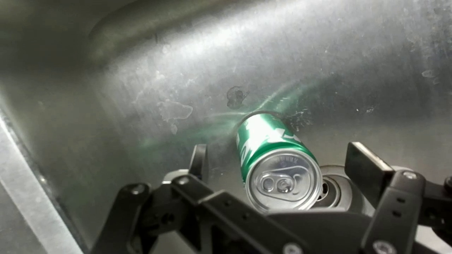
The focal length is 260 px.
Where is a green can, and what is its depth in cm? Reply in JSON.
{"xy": [277, 158], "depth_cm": 17.6}
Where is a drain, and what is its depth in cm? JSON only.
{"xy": [331, 192], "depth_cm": 34.0}
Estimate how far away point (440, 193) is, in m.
0.107
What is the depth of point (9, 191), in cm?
15.7
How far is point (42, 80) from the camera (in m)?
0.173
